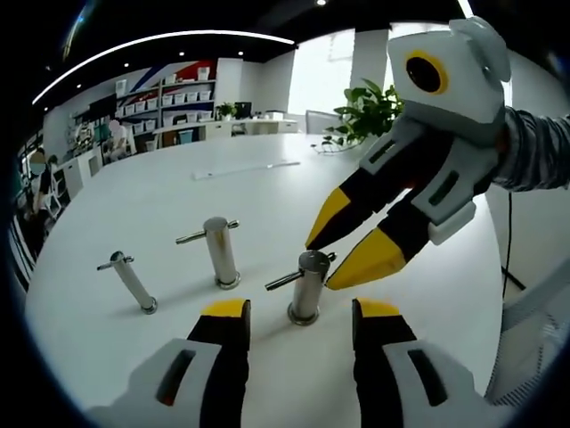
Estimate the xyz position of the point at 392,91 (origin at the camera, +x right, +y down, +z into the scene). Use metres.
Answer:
(0.406, -0.540, 0.589)

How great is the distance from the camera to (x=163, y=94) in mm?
3146

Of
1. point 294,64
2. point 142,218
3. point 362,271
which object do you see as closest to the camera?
point 362,271

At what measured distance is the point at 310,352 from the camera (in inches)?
4.49

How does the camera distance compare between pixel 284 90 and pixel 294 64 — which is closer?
pixel 294 64

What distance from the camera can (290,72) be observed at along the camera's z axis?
3568 mm

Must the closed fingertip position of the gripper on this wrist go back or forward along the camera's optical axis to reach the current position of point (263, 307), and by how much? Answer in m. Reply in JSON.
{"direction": "forward", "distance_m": 0.031}

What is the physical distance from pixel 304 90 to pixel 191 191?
4141mm

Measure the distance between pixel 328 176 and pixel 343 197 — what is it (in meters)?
0.351

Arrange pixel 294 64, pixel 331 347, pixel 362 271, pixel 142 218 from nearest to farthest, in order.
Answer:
pixel 362 271
pixel 331 347
pixel 142 218
pixel 294 64

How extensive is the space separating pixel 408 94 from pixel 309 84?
4.202 m

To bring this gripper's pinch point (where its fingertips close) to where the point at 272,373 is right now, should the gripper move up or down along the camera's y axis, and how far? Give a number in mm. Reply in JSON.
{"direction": "down", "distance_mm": 49}

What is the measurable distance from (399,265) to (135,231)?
313 mm

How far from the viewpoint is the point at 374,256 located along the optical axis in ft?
0.305

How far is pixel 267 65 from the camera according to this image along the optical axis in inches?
163.56

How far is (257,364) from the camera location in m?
0.102

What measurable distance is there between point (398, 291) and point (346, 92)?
85.2cm

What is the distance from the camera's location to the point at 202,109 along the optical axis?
3.931 metres

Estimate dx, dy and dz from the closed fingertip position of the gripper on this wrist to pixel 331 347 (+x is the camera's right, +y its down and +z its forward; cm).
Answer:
(2.3, 4.0, 0.3)

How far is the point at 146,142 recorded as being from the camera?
334.5 cm

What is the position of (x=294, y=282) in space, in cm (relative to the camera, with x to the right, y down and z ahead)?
(-0.2, 6.1, 17.4)

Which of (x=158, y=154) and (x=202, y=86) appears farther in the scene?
(x=202, y=86)

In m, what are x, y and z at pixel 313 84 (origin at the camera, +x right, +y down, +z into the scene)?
(0.354, -2.761, 3.156)

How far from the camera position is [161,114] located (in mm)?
3323

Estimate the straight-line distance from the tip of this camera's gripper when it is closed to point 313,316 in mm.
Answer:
33

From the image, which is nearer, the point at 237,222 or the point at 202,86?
the point at 237,222

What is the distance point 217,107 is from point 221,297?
11.684 feet
